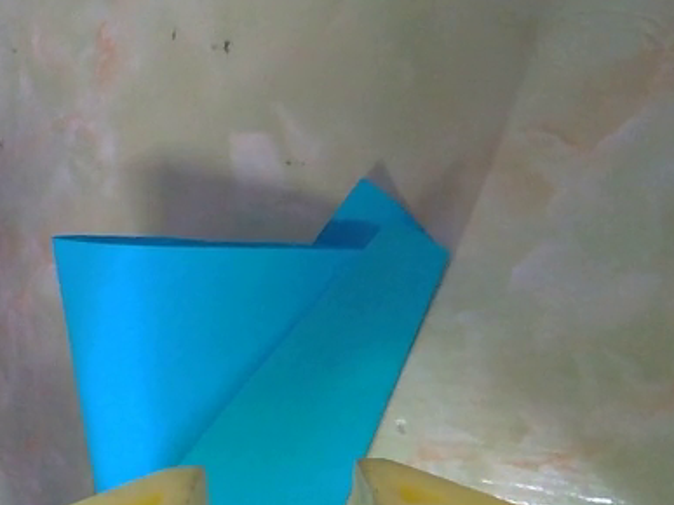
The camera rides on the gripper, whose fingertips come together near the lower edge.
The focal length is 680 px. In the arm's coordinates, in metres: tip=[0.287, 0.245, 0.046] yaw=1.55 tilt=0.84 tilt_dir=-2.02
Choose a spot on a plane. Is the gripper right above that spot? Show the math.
Plane: pixel (227, 333)
Spot straight below the gripper: (417, 422)
Error right in the picture ~ -0.027 m
Error up in the picture ~ 0.014 m
Picture right, in the arm's axes = (cos(yaw), sin(yaw)) = (cos(1.55), sin(1.55)) = (0.021, 1.000)
Picture up, in the arm's axes = (-sin(yaw), cos(yaw)) = (-1.000, 0.021)
Move = error right * picture right + error up * picture up = -0.027 * (0.021, 1.000) + 0.014 * (-1.000, 0.021) = (-0.015, -0.027) m
Goal = tip + move = (0.287, 0.245) + (-0.015, -0.027) = (0.272, 0.218) m
Length of the move = sqrt((-0.015)**2 + (-0.027)**2) = 0.031 m
Lined up (within 0.02 m)? 0.031 >= 0.02, so no
